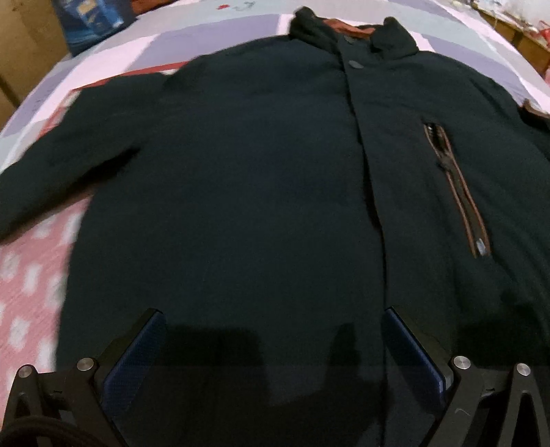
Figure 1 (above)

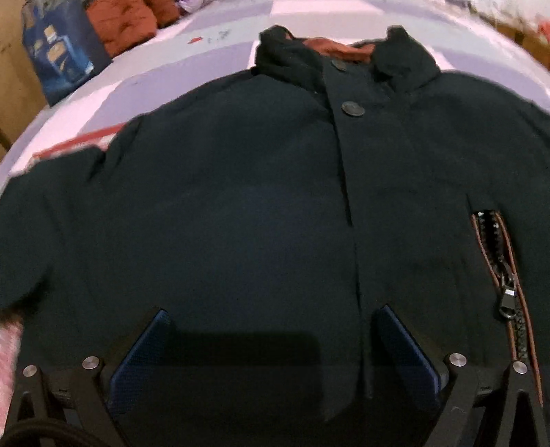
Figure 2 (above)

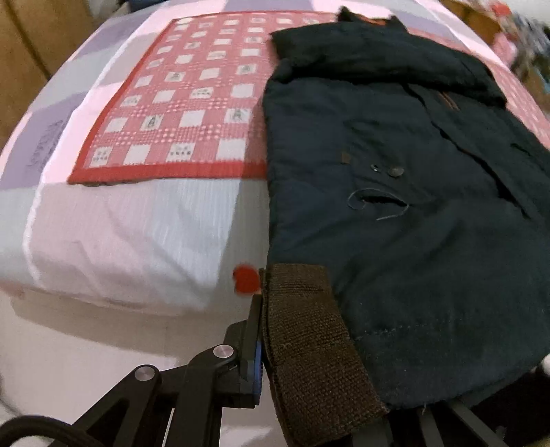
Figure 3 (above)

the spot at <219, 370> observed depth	0.07 metres
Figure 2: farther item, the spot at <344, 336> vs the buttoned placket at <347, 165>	The buttoned placket at <347, 165>
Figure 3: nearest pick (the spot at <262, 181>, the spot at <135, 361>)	The spot at <262, 181>
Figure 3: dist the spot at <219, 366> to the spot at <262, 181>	0.21 metres
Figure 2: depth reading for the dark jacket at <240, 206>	0.13 metres
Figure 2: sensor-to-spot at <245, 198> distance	0.13 metres
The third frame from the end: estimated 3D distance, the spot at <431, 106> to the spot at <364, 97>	0.13 metres
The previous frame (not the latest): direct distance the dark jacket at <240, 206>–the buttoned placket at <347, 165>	0.08 metres
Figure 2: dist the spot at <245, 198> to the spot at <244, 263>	0.04 metres
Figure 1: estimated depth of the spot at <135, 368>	0.06 metres
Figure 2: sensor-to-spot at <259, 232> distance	0.12 metres
